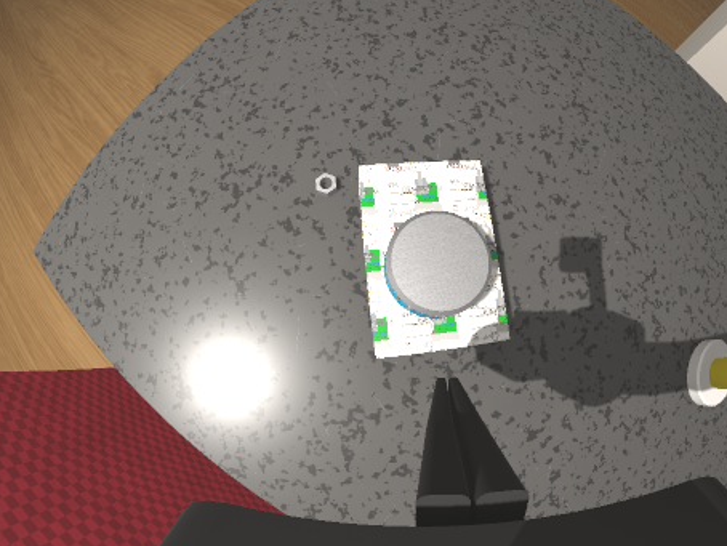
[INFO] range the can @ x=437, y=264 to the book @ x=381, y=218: 7.2 cm.
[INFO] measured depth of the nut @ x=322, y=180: 35.3 cm.
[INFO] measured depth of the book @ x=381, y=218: 32.0 cm.
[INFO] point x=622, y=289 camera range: 34.0 cm.
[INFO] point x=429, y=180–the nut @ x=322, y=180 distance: 10.5 cm.
